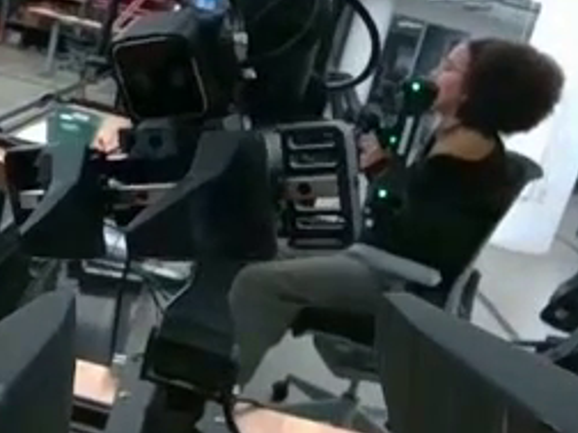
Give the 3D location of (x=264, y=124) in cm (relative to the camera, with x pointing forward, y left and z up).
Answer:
(38.2, 1.4, 4.7)

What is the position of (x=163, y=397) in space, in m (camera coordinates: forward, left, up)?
(0.698, 0.120, -0.172)

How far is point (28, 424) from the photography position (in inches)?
3.06

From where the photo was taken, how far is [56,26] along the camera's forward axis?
4.977 m

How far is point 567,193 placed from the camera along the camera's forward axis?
520.4 centimetres

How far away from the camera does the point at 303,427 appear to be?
0.800 metres

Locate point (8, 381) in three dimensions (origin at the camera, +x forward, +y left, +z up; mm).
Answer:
(72, 28, -17)

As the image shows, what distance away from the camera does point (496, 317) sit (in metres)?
4.117

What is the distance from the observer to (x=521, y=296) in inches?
179.58

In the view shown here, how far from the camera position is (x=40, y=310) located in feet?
0.303

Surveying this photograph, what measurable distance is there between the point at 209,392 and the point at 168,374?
0.042 metres

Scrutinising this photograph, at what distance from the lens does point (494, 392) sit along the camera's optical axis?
8.0cm

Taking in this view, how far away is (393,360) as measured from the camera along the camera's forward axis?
0.338 ft
